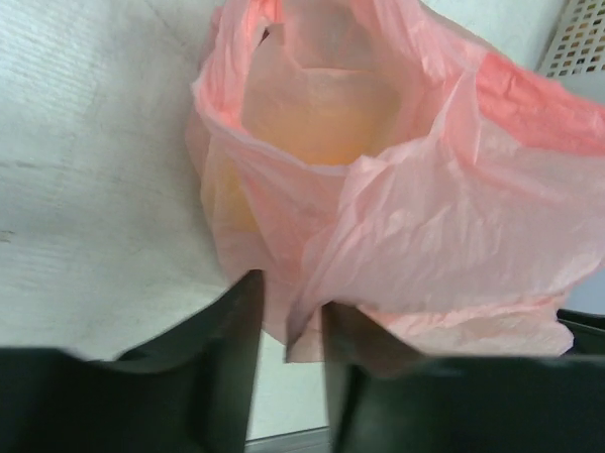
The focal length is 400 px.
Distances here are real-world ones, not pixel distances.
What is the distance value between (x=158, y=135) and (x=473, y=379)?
21.1 centimetres

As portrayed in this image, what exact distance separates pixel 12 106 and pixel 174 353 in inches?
6.26

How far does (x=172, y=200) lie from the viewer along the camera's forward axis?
22.7 centimetres

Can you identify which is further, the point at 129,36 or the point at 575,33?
the point at 575,33

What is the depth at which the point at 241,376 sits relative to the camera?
10.2cm

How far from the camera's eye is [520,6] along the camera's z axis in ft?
1.299

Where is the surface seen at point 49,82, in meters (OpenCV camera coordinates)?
(-0.112, -0.064, 0.177)

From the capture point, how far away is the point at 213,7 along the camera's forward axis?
21.2 cm

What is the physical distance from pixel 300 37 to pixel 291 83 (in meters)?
0.026

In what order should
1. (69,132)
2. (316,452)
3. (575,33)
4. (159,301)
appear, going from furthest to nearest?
(575,33) → (316,452) → (159,301) → (69,132)

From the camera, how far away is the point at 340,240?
0.129 meters

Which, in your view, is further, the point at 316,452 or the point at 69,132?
the point at 316,452

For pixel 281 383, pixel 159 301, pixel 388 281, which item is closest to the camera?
pixel 388 281

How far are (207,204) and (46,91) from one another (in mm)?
92

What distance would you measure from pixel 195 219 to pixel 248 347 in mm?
140

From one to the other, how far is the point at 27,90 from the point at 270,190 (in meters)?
0.118

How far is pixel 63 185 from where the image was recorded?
0.191 m

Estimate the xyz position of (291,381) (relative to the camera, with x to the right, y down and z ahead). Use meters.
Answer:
(-0.009, 0.133, 0.336)

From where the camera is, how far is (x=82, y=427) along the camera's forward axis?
36 mm

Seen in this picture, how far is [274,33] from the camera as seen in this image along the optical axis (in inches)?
8.64

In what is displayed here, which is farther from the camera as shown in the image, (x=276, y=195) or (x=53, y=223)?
(x=53, y=223)

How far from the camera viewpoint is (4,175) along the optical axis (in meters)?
0.175

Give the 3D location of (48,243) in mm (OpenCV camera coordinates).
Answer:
(-124, 8, 193)
